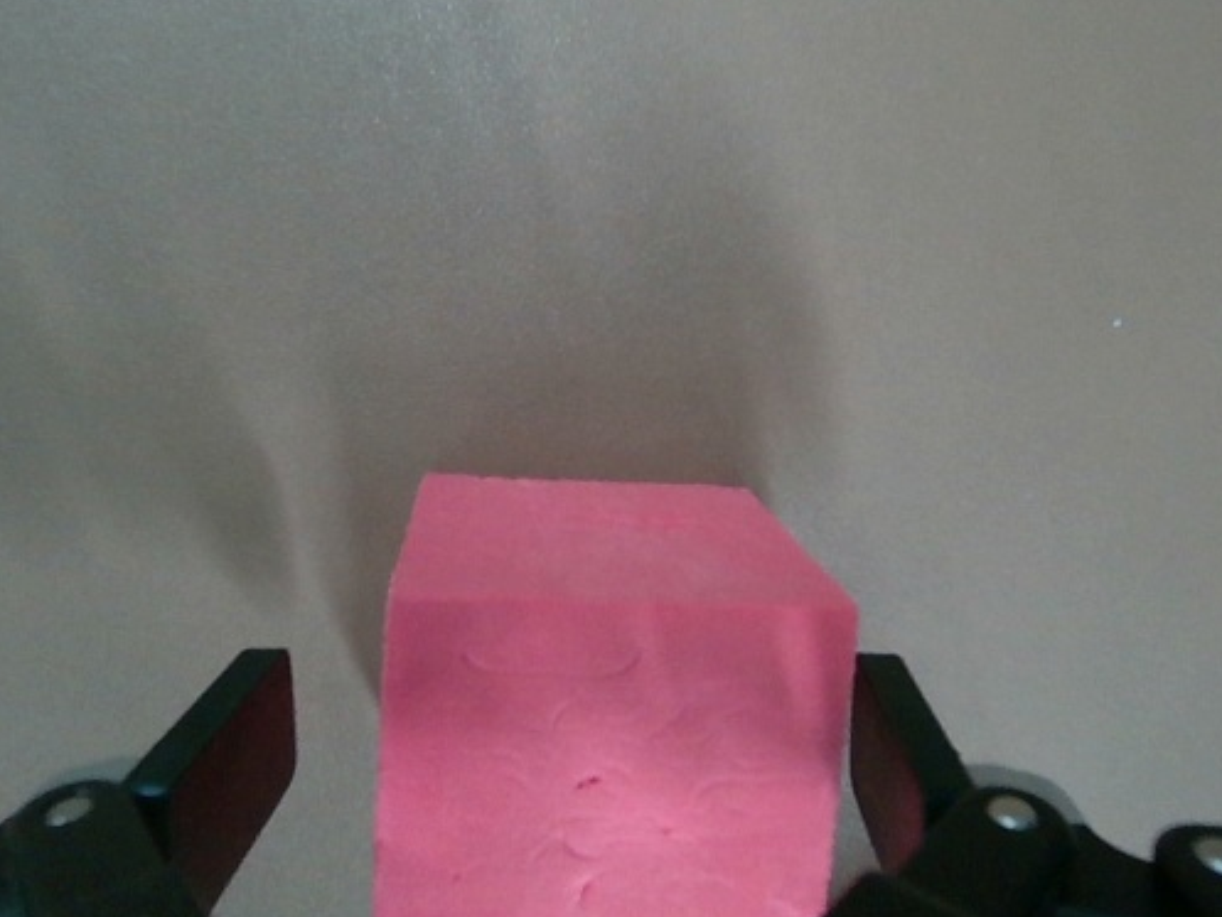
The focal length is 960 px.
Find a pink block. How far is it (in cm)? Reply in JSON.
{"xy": [620, 657], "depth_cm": 12.1}
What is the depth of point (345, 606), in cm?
17.8
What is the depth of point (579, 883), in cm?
12.3
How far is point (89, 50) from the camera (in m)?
0.16
